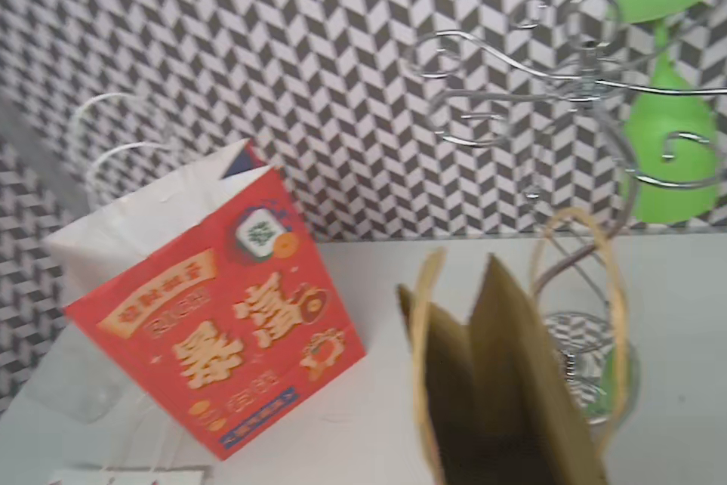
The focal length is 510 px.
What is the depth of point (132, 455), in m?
0.613
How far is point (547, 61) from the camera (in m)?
0.525
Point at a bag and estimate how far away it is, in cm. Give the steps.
Location: (219, 318)
Edges: (143, 187), (266, 427)
Size in pixels = sqrt((266 - 143)^2 + (427 - 187)^2) = 270 px
True size: about 28.1 cm
Distance = focal length * true size / size in pixels = 510 * 28.1 / 270 = 53.1 cm
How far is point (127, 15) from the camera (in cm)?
56.9
